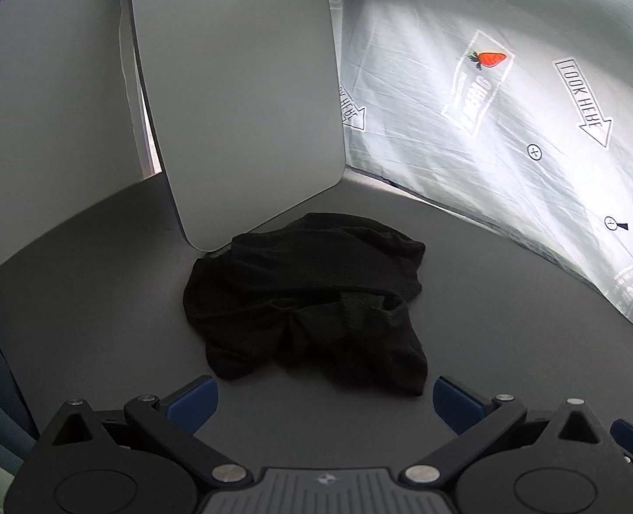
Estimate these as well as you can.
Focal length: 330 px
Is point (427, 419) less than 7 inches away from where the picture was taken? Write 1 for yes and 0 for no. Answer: 0
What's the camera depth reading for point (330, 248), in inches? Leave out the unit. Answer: 16.1
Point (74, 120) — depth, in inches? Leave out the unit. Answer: 22.2
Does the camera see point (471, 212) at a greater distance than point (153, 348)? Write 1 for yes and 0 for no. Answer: 1
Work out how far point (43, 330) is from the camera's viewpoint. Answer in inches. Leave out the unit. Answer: 12.9
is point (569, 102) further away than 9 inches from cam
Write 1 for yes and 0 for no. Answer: 1
